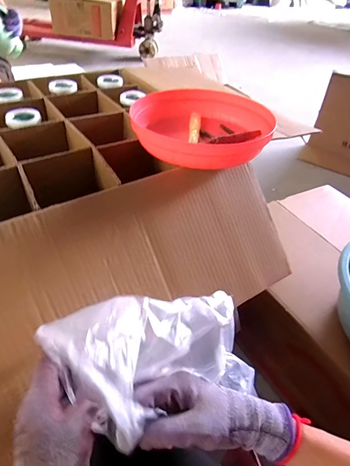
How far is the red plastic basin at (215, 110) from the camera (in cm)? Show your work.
Endpoints: (129, 115), (276, 126)
Actual size ~ 24.2 cm
Size in pixels = sqrt((276 - 129)**2 + (126 - 115)**2) = 147 px
Focal length ~ 330 px
Distance = focal length * actual size / size in pixels = 330 * 24.2 / 147 = 54.3 cm
